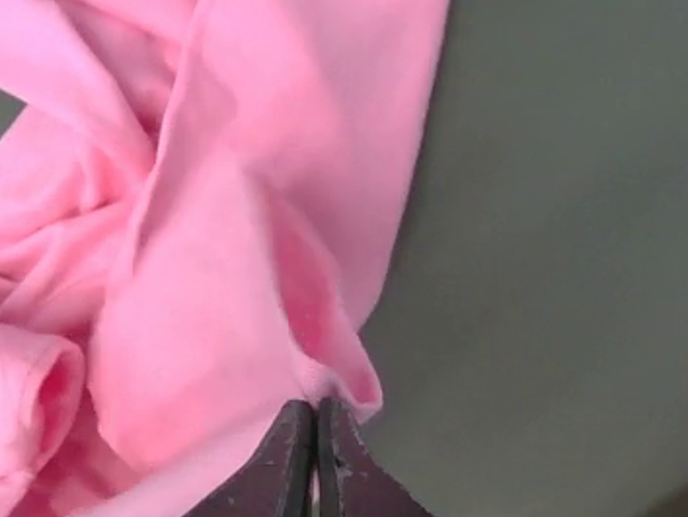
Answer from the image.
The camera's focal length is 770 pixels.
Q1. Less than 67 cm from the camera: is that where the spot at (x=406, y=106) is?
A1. Yep

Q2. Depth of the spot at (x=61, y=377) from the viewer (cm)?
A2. 32.2 cm

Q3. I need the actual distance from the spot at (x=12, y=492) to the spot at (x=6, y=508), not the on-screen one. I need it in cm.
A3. 0.8 cm

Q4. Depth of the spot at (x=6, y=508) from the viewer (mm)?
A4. 320 mm

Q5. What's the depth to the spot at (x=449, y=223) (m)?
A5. 0.352 m

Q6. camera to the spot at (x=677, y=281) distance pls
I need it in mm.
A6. 354 mm

